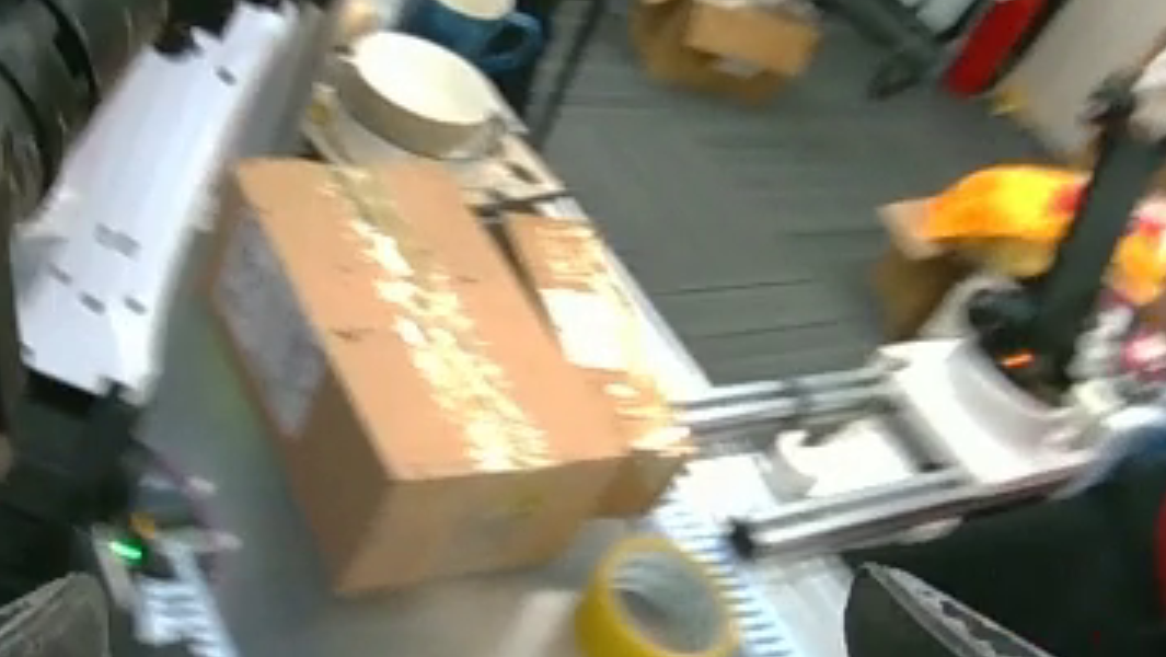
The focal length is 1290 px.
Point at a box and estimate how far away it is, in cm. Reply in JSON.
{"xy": [438, 428], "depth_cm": 71.7}
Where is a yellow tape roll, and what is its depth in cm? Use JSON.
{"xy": [655, 625], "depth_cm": 78.6}
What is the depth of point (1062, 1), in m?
4.201
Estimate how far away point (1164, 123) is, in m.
0.997
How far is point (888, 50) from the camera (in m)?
4.378
